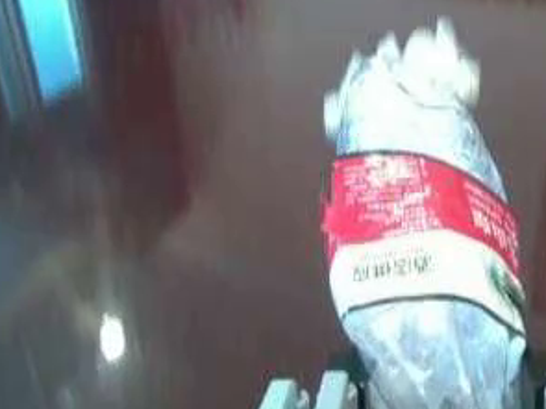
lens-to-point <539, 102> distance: 37 cm.
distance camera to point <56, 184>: 35 cm.
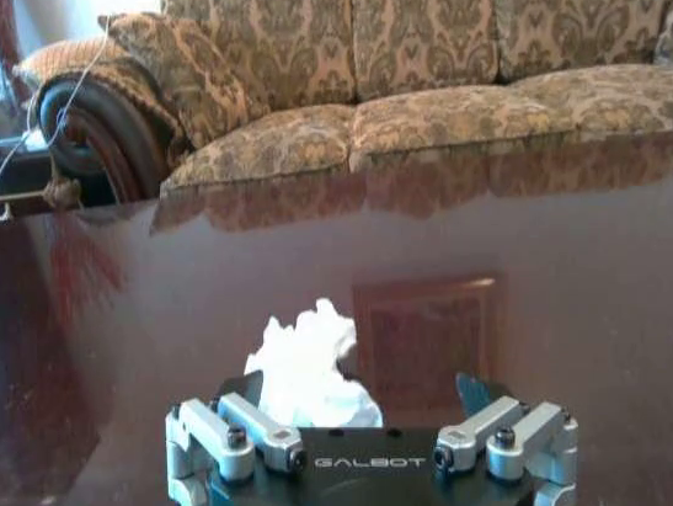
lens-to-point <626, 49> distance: 136 cm.
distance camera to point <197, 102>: 116 cm.
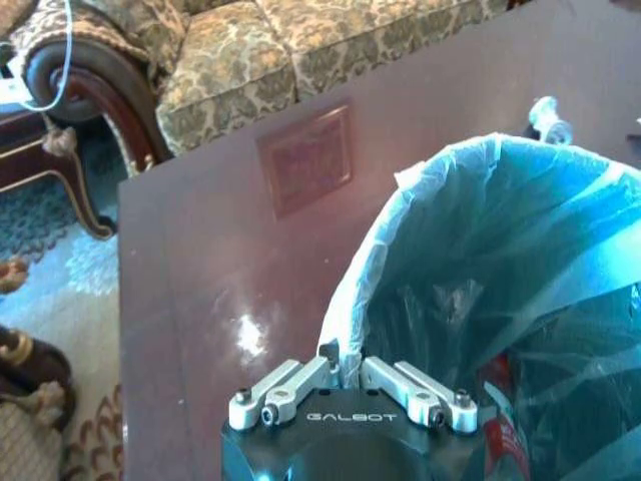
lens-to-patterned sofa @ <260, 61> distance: 122 cm.
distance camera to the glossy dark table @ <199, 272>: 65 cm.
